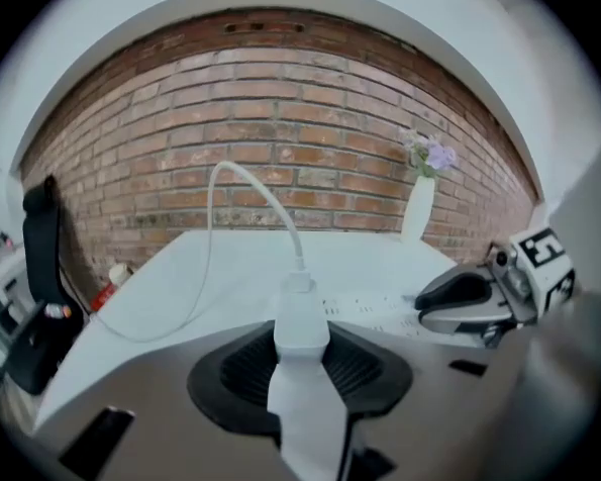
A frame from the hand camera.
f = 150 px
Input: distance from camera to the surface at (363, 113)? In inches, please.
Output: 13.7 inches
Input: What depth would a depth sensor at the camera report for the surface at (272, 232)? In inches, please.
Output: 17.5 inches
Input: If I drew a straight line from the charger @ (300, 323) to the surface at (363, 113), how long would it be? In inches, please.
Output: 20.6 inches
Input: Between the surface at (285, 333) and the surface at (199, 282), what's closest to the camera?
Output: the surface at (285, 333)
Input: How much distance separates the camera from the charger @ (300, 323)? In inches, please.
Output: 3.8 inches
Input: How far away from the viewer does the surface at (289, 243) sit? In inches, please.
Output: 15.2 inches
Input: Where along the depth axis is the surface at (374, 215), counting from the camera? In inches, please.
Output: 18.9 inches
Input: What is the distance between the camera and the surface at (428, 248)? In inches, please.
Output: 16.5 inches
